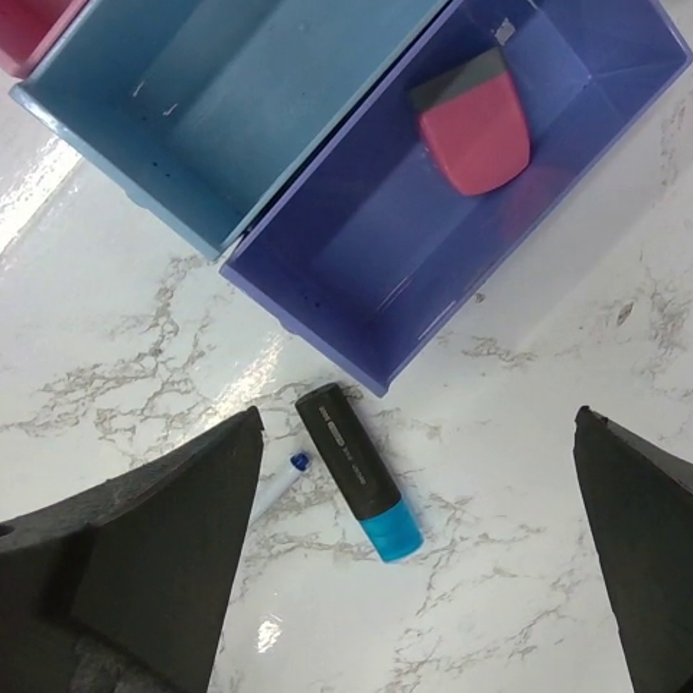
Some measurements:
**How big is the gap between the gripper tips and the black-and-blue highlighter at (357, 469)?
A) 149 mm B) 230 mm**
A) 149 mm

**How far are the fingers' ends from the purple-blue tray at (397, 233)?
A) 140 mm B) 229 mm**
A) 140 mm

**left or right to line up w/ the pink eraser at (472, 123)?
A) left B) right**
B) right

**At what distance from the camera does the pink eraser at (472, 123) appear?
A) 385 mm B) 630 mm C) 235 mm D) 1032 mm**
C) 235 mm

